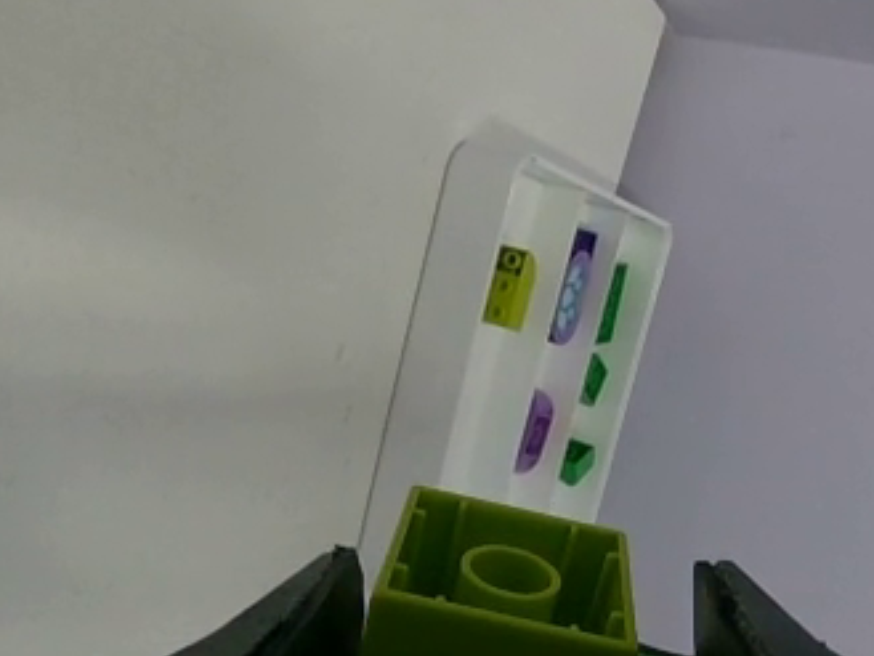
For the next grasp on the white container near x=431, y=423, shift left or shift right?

left

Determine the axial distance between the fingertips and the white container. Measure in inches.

approx. 11.7 inches

